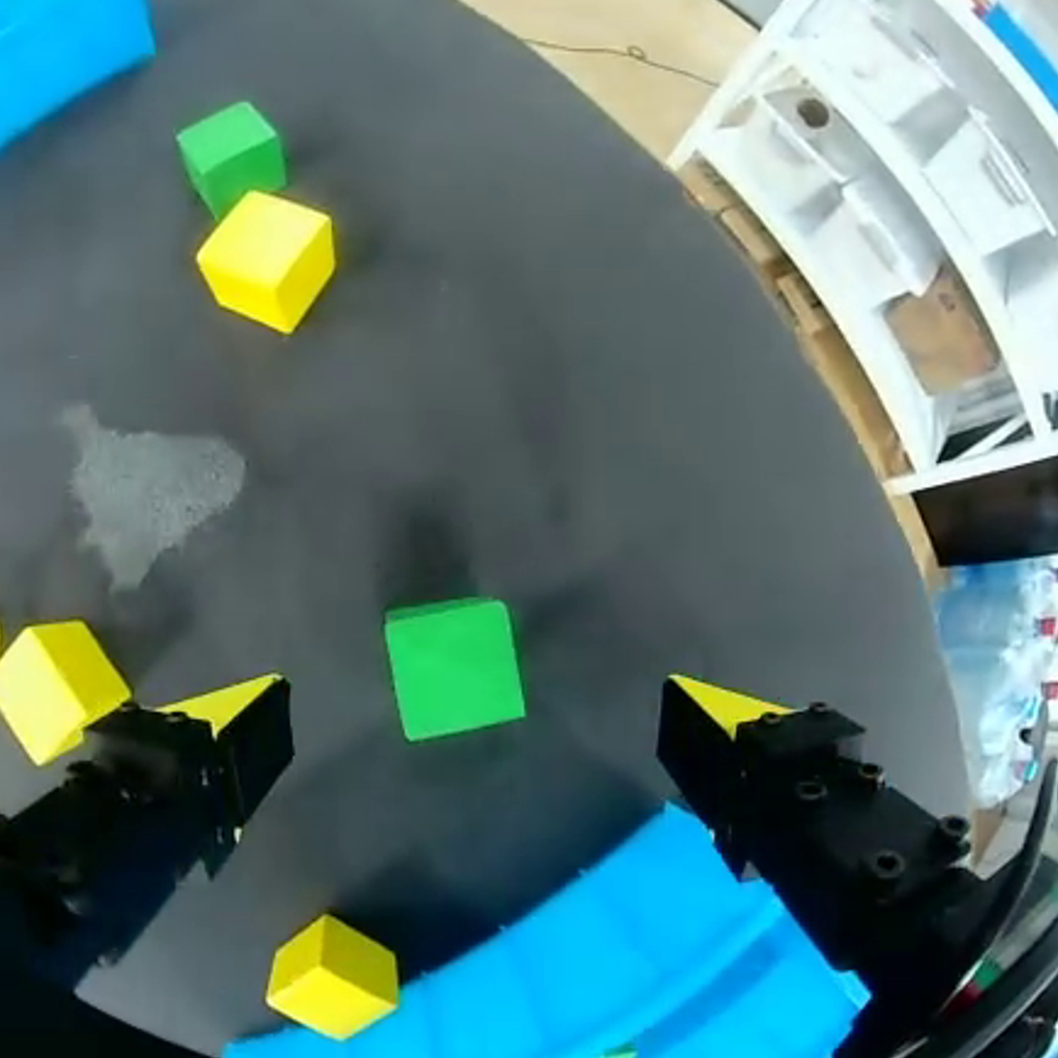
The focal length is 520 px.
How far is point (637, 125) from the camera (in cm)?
112.4
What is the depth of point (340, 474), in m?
0.147
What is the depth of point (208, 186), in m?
0.131
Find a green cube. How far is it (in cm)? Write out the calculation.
Position in the image: (457, 671)
Opposite edges: (394, 678), (519, 657)
Span in pixels = √((519 − 394)² + (678 − 657)²) = 127 px
Physical span ≈ 3.0 cm
Depth = focal length × physical span / span in pixels = 520 × 3.0 / 127 = 12.3 cm
